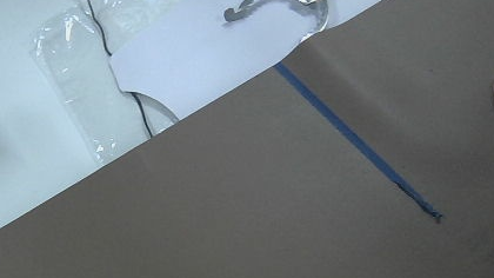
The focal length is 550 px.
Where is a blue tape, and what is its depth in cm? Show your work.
Location: (314, 100)
Endpoints: (276, 64), (439, 219)
Size in pixels = sqrt((439 - 276)**2 + (219 - 64)**2) = 225 px
Actual size ~ 25.0 cm
Depth = focal length * actual size / size in pixels = 550 * 25.0 / 225 = 61.1 cm
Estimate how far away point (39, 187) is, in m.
0.745
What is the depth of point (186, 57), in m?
0.806
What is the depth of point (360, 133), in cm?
57.3
